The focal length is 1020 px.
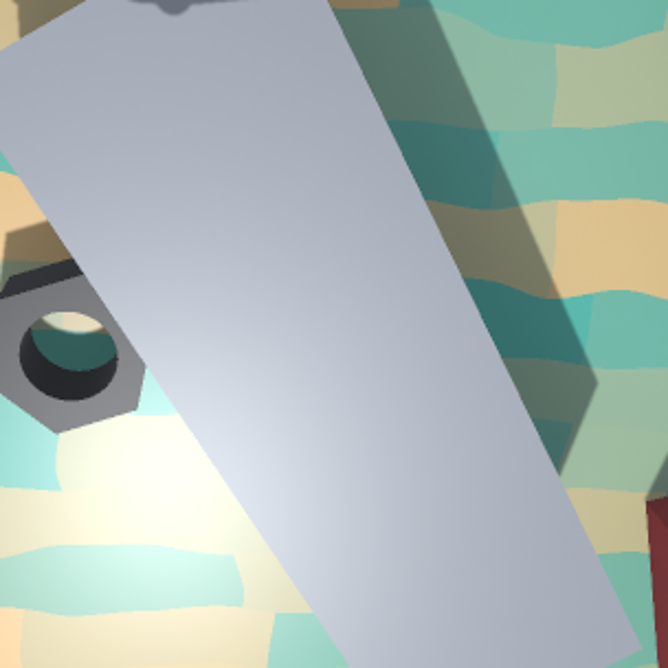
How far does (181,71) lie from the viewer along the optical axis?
0.156 m

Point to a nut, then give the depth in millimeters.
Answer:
(49, 381), 226 millimeters

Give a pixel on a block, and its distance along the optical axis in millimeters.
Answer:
[308,321], 173 millimeters

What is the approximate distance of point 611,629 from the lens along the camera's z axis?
0.204 metres

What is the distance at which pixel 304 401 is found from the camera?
17.8 centimetres

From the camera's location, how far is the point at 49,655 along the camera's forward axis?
0.263 m

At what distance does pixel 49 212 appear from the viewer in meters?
0.161

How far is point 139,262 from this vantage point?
0.166m

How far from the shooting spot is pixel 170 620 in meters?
0.263

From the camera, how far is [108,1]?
0.152 metres
